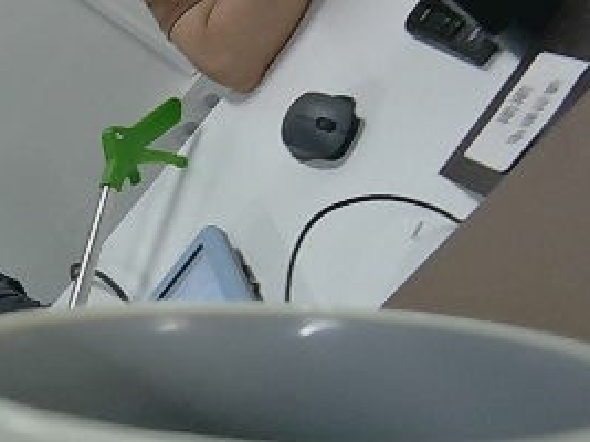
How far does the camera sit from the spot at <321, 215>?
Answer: Its depth is about 35.0in.
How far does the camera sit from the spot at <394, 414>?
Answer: Its depth is about 7.0in.
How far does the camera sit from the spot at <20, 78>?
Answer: Its depth is about 94.7in.
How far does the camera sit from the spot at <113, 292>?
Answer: Its depth is about 45.7in.
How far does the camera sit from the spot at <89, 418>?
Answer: Its depth is about 6.7in.
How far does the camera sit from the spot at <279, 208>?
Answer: Its depth is about 38.7in.
